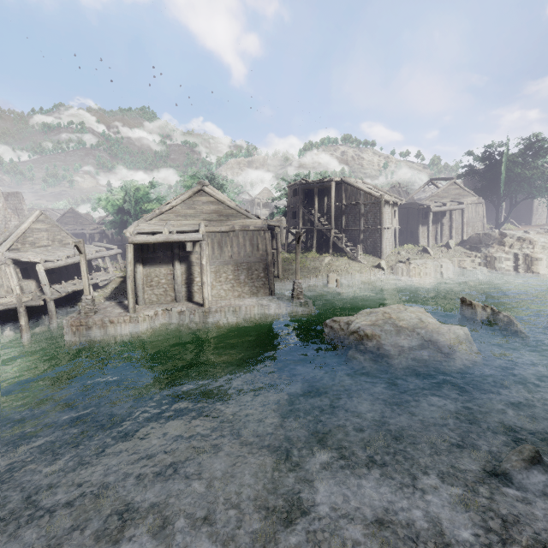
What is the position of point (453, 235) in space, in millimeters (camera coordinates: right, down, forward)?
(23692, -5145, 36188)

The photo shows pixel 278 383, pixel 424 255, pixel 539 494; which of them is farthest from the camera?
pixel 424 255

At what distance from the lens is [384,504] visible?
5.63 meters

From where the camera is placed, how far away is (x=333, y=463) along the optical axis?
6891mm

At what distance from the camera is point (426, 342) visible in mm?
12438

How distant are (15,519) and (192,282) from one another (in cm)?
1524

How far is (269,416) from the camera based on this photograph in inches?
360

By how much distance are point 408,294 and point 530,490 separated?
17.4 metres

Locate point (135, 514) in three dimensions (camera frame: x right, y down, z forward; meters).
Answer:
(-2.98, 5.18, 5.91)

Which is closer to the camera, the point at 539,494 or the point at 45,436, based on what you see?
the point at 539,494

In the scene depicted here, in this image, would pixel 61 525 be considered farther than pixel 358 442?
No

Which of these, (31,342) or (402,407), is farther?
(31,342)

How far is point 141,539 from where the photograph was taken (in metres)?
5.32

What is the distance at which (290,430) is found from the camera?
837cm

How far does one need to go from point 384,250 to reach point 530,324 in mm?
15660

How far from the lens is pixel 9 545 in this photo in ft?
17.8

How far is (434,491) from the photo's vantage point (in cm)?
588

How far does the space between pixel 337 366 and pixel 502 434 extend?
19.3 ft

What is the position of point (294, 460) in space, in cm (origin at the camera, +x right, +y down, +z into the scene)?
(55, 487, 717)

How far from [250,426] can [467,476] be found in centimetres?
564

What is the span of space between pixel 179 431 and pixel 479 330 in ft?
50.6

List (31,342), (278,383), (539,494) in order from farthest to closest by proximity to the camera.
(31,342) > (278,383) > (539,494)

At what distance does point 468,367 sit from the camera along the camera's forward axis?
11.7 metres
